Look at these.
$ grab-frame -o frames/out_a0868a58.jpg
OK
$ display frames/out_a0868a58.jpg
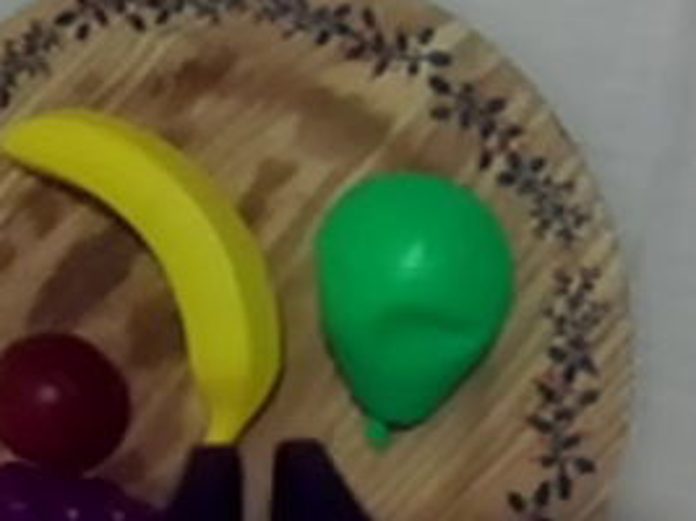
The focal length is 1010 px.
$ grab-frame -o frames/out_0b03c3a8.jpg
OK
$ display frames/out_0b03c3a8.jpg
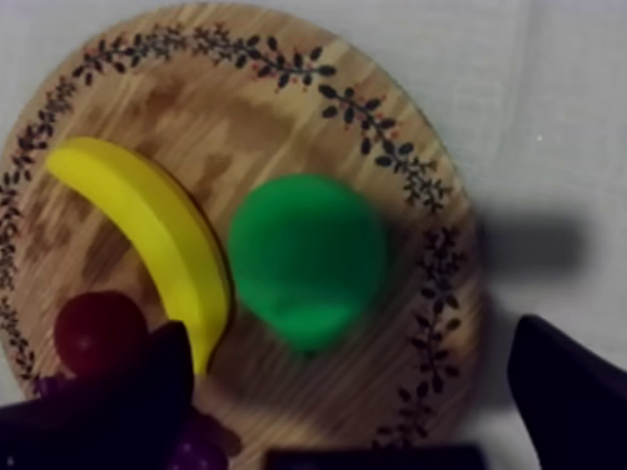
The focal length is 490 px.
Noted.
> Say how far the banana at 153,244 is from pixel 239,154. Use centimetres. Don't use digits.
Seven centimetres.
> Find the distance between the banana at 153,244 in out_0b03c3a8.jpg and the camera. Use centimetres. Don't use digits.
Twenty-three centimetres.
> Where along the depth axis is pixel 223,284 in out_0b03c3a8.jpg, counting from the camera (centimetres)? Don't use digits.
Twenty-four centimetres.
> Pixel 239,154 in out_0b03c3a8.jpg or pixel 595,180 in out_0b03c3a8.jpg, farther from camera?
Pixel 239,154 in out_0b03c3a8.jpg.
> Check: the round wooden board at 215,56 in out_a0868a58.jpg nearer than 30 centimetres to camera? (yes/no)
No.
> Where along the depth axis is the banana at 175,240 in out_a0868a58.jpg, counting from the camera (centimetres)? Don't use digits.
Thirty-five centimetres.
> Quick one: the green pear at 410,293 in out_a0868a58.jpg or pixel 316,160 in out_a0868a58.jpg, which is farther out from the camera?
Pixel 316,160 in out_a0868a58.jpg.
